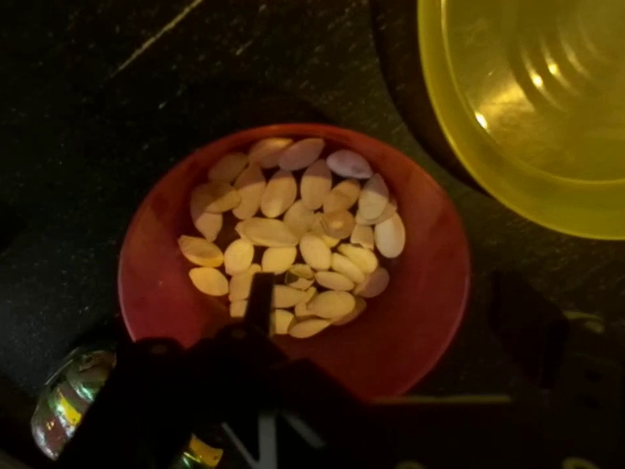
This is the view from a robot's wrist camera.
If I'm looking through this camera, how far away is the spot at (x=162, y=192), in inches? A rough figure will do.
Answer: I'd say 7 in.
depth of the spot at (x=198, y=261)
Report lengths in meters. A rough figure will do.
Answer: Close to 0.19 m.
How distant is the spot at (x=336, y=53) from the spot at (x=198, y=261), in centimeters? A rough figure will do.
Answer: Close to 10 cm.
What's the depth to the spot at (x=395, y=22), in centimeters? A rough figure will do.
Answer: Depth: 17 cm.
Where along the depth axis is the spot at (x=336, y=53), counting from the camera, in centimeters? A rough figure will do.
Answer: The spot at (x=336, y=53) sits about 17 cm away.
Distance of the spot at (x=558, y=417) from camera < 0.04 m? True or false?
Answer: false
